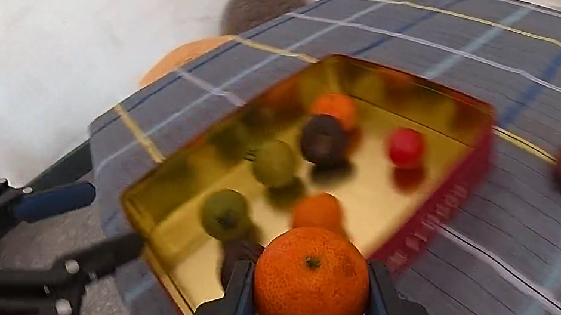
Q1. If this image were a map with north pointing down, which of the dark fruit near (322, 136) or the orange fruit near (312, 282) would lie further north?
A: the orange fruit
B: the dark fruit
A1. A

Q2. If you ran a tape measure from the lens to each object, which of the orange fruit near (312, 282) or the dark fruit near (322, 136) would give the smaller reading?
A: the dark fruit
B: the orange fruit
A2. B

